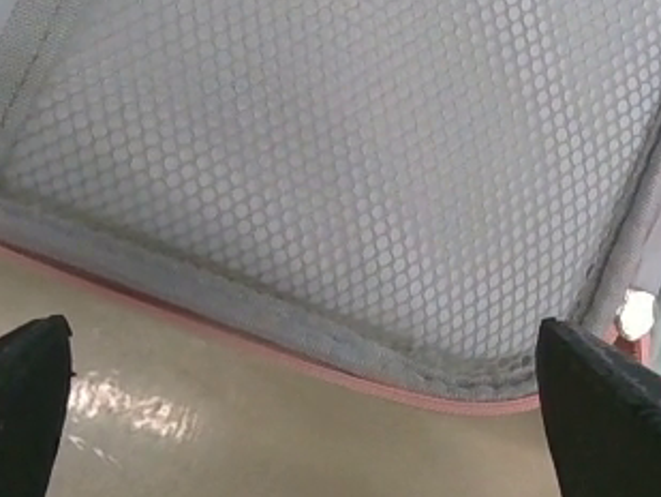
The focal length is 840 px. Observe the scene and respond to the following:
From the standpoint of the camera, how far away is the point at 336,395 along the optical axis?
0.278 meters

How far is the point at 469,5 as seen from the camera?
197mm

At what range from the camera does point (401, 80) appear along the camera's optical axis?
197mm

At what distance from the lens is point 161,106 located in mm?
186

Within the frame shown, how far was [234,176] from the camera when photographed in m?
0.193

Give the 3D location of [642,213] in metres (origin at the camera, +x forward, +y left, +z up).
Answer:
(0.213, -0.081, 0.009)

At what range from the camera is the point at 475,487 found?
12.23 inches

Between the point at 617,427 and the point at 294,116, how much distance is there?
11.2 centimetres

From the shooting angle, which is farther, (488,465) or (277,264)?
(488,465)

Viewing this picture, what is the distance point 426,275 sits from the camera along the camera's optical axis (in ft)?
0.677

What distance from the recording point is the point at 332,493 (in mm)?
284

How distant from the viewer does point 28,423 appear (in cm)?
12.7

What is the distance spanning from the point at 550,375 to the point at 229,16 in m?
0.105

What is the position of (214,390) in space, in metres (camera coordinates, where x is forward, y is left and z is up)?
(0.260, 0.035, -0.043)

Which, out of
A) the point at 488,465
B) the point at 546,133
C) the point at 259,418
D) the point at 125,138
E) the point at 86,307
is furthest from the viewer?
the point at 488,465

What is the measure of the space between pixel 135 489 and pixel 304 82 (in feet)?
0.448

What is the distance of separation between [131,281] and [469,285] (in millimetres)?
82

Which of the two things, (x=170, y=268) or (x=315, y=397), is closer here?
(x=170, y=268)

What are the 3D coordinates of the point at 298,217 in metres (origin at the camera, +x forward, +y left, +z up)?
(0.198, 0.008, 0.008)

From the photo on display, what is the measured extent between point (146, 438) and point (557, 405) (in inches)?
6.04

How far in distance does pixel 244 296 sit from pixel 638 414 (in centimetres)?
11.8

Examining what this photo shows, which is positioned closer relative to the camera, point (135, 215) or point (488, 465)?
point (135, 215)

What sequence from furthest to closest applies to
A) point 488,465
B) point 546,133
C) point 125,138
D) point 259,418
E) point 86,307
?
point 488,465, point 259,418, point 86,307, point 546,133, point 125,138
